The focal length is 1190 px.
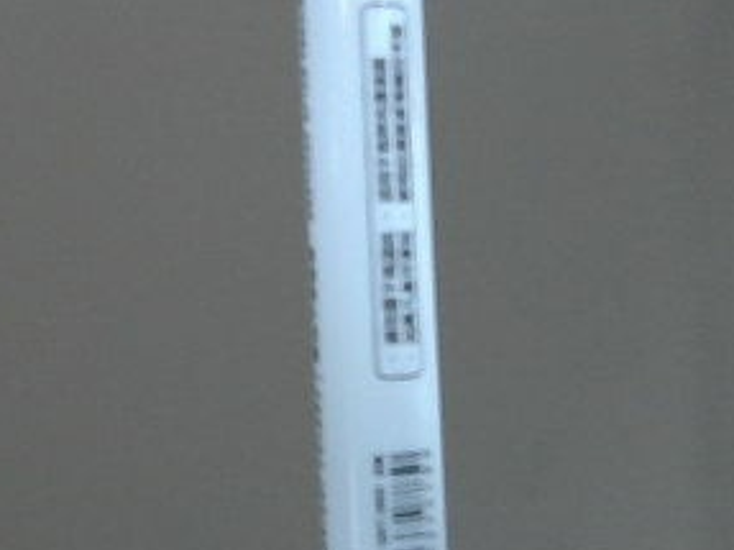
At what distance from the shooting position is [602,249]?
300 millimetres

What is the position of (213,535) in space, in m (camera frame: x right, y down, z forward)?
(-0.036, 0.061, 0.279)

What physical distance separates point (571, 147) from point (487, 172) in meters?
0.023

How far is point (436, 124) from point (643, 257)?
0.209 feet

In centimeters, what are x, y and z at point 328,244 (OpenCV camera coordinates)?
(-0.4, -0.4, 13.6)

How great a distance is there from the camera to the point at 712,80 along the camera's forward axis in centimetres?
30.5

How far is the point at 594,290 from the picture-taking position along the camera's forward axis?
300 mm

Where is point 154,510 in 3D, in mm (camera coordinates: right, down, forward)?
(-49, 54, 275)

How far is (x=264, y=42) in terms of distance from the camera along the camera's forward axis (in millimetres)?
275

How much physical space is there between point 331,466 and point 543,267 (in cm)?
16.6

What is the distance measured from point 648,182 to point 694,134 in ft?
0.058

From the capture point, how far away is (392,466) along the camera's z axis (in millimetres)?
136

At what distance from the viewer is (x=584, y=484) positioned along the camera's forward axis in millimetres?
302

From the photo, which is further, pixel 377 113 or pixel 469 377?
pixel 469 377

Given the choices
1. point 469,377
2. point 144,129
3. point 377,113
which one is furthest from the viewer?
point 469,377

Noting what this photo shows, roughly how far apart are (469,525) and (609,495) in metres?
0.038

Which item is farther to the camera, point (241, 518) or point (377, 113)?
point (241, 518)

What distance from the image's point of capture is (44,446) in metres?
0.269

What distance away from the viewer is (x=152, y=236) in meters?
0.271

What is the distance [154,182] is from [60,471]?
69 mm

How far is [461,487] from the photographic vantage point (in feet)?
0.963

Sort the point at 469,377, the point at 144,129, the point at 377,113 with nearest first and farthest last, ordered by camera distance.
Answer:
the point at 377,113
the point at 144,129
the point at 469,377
